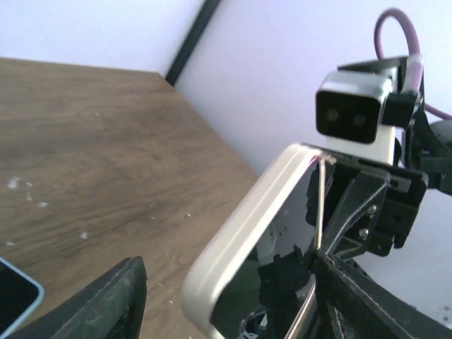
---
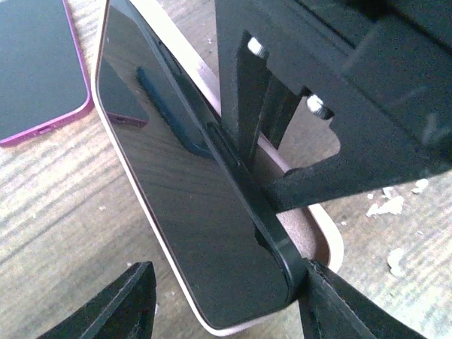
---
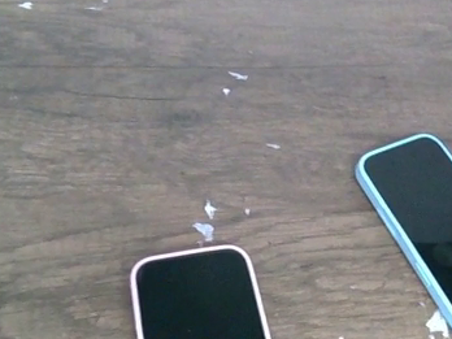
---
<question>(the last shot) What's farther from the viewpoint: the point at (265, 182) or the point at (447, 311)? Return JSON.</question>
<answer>{"value": "point at (265, 182)"}</answer>
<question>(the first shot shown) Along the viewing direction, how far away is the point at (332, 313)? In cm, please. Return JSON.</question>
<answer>{"value_cm": 8.0}</answer>
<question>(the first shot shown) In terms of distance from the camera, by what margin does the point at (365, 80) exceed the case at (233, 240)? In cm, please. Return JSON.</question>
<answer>{"value_cm": 9.8}</answer>
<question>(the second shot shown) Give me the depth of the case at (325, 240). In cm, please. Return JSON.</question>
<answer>{"value_cm": 9.0}</answer>
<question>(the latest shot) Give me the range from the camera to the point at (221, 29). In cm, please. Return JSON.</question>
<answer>{"value_cm": 44.2}</answer>
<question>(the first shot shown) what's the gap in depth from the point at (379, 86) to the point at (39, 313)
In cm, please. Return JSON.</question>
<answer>{"value_cm": 10.7}</answer>
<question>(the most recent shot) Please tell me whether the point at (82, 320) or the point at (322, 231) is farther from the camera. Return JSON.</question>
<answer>{"value": "point at (322, 231)"}</answer>
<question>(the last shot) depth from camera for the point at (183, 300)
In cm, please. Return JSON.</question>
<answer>{"value_cm": 30.0}</answer>
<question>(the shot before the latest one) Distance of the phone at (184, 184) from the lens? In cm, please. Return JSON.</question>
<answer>{"value_cm": 11.6}</answer>
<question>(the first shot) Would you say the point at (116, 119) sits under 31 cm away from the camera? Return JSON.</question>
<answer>{"value": false}</answer>
